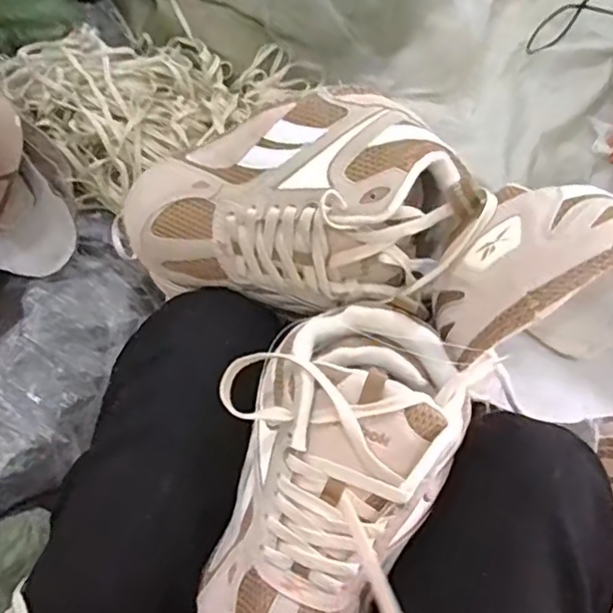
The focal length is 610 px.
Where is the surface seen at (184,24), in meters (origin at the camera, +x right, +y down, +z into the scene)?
(-0.186, -0.430, 0.926)

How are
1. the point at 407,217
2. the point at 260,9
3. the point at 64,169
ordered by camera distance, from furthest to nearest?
1. the point at 260,9
2. the point at 64,169
3. the point at 407,217

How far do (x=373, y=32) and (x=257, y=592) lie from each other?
90.5cm

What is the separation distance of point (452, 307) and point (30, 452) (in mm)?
492

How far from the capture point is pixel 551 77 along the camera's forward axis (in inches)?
40.70

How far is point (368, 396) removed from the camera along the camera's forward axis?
12.95 inches

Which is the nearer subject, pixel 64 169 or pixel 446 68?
pixel 64 169

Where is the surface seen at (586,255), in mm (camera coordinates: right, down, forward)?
(151, -27, 326)

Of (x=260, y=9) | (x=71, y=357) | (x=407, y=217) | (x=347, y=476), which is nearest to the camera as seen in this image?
(x=347, y=476)

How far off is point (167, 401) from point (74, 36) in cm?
66.5

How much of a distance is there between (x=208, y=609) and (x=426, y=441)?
165mm

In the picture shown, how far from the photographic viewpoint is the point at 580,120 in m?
0.957

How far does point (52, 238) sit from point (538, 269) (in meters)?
0.569

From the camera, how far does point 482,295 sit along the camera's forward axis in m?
0.352

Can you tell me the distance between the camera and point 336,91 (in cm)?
39.1

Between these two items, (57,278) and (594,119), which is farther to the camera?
(594,119)

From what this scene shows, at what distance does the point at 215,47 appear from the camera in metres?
0.922

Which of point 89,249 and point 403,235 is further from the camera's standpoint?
point 89,249

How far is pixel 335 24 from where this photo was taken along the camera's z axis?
0.918 meters

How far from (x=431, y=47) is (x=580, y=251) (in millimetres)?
763

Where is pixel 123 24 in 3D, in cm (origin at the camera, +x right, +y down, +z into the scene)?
(-30.7, -47.3, 101.9)

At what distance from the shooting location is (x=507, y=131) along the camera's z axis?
96.4 centimetres

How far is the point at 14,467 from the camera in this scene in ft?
2.089
